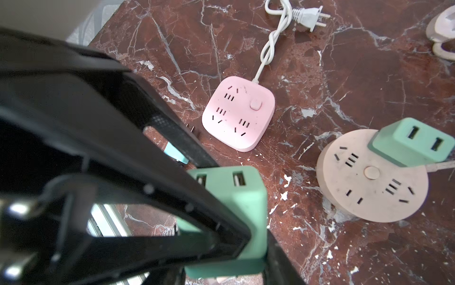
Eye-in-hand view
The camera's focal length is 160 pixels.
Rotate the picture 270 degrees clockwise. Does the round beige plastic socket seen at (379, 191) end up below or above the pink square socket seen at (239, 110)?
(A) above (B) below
(A)
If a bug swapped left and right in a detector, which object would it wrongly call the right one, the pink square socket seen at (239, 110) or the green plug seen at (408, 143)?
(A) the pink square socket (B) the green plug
(A)
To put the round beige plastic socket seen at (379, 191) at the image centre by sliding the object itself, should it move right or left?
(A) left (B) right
(A)
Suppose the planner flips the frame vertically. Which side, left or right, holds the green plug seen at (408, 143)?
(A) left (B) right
(B)
